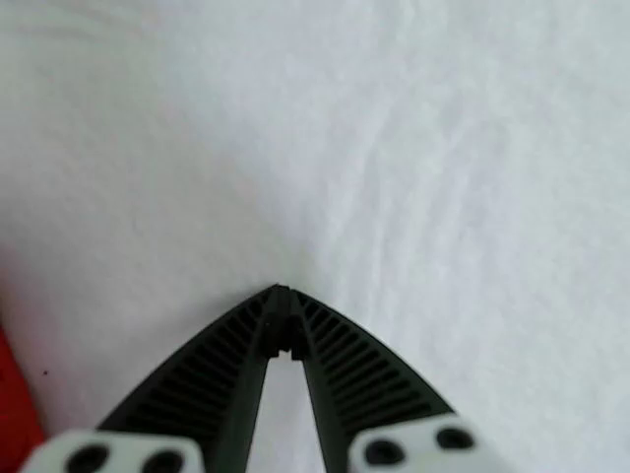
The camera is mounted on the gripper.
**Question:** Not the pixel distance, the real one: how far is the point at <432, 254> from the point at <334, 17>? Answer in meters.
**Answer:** Roughly 0.08 meters.

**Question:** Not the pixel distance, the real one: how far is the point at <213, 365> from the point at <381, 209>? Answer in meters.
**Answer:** Roughly 0.08 meters.

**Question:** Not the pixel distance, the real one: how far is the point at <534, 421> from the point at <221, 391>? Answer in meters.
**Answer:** Roughly 0.13 meters.

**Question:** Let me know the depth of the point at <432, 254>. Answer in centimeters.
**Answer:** Roughly 16 centimeters.

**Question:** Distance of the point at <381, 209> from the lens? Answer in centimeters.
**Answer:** Roughly 15 centimeters.

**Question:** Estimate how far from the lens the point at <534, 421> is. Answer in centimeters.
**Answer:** Roughly 17 centimeters.

